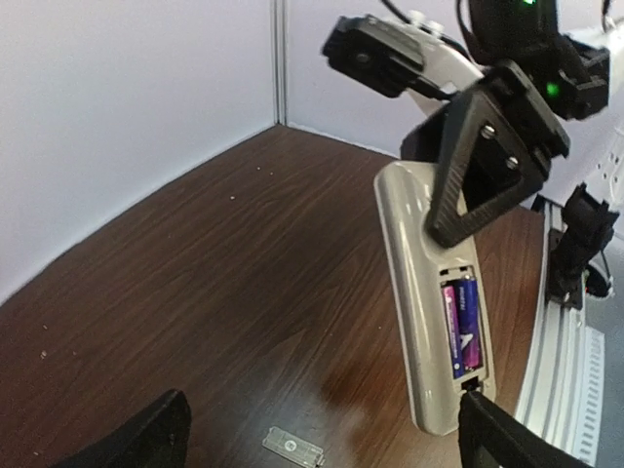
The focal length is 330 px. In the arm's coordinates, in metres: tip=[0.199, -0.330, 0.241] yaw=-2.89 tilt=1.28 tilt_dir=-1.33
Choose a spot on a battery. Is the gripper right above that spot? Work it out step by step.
Battery: pixel (447, 290)
Spot straight below the gripper: below the image
Offset right in the image: about 0.054 m
Offset up in the image: about 0.055 m
Image right, in the arm's axes = (cos(yaw), sin(yaw)) = (cos(-2.89), sin(-2.89)) = (-0.969, -0.249)
Image up, in the arm's axes = (-sin(yaw), cos(yaw)) = (0.249, -0.969)
Move = offset right * image right + offset up * image up = 0.054 * (-0.969, -0.249) + 0.055 * (0.249, -0.969) = (-0.039, -0.067) m
Target = tip + move = (0.199, -0.330) + (-0.039, -0.067) = (0.160, -0.397) m
Distance to move = sqrt((-0.039)^2 + (-0.067)^2) = 0.078 m
Lined up (within 0.02 m)? 0.078 >= 0.02, so no
